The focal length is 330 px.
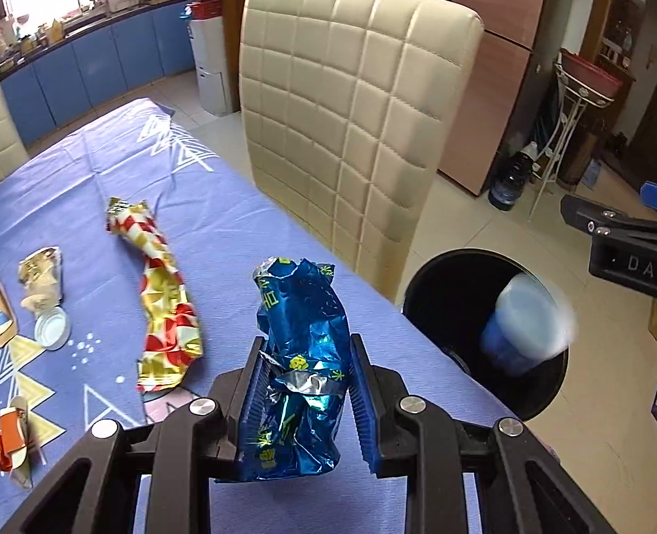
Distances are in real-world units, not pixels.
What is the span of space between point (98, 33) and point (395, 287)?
297.2 cm

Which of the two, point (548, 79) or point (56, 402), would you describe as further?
point (548, 79)

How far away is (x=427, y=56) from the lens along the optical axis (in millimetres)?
273

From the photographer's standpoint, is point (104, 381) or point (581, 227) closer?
point (581, 227)

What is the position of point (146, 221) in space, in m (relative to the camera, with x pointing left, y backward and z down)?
(0.150, -0.240, -0.037)

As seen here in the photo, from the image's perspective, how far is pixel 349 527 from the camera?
158 mm

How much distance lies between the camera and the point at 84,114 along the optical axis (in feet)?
6.787

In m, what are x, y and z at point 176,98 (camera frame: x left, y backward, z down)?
(1.193, -2.156, -1.344)

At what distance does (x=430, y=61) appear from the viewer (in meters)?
0.274

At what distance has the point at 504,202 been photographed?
1443 millimetres

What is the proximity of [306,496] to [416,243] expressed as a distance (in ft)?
3.995

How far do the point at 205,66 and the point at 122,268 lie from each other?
6.531 feet

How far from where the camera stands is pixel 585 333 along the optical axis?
1.078 meters

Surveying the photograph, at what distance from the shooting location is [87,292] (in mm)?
244

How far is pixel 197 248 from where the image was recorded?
0.921ft

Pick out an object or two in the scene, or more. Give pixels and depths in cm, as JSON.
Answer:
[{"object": "crumpled blue foil snack bag", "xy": [299, 363], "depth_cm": 9.9}, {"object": "cream quilted chair", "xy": [356, 112], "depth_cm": 39.0}, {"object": "bench", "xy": [211, 187], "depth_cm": 33.1}, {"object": "round white lid", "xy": [52, 327], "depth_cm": 20.9}]

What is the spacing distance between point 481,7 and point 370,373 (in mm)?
1428

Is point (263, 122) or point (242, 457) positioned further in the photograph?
point (263, 122)
